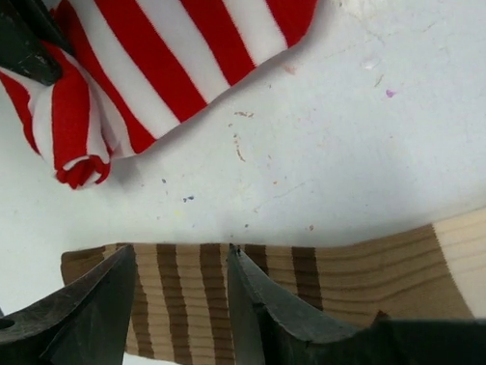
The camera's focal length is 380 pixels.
Question: The sock near <430, 270>, relative to the gripper: left side or right side? Tell me briefly.
Answer: Relative to my fingers, the sock near <430, 270> is on my right.

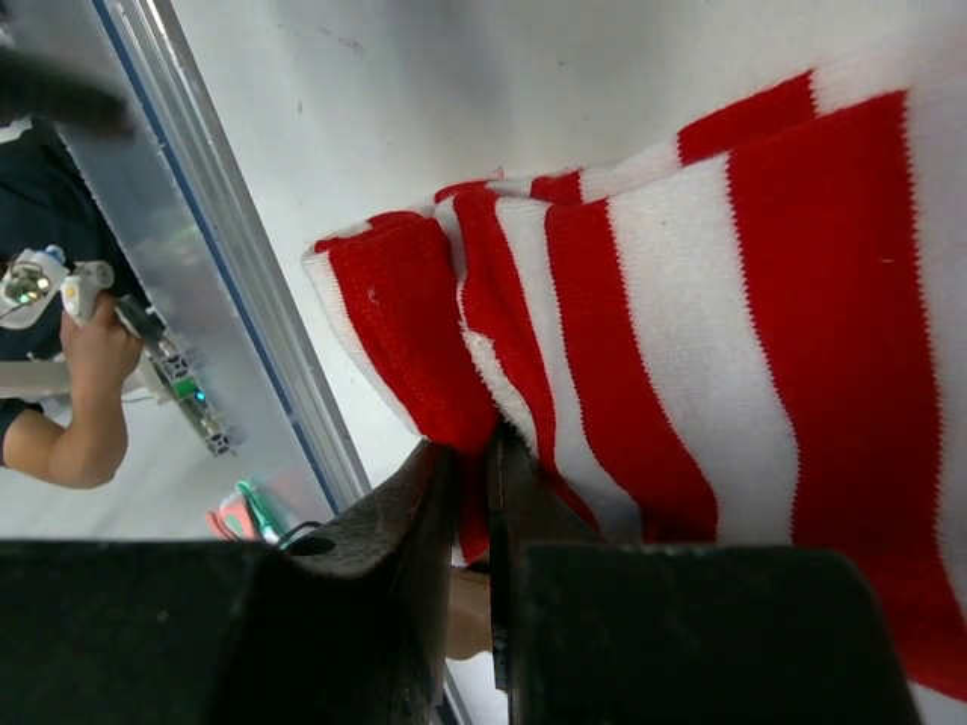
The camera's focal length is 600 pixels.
Question: The red-and-white sock near <713, 323>, relative to the gripper: left side or right side? Tell me briefly.
Answer: Relative to my fingers, the red-and-white sock near <713, 323> is on my right.

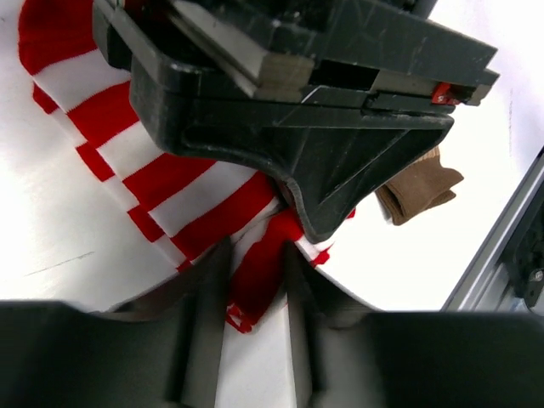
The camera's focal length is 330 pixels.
Question: The brown sock near <420, 189>, relative to the gripper: left side or right side? Tell me briefly.
Answer: Relative to my fingers, the brown sock near <420, 189> is on my right.

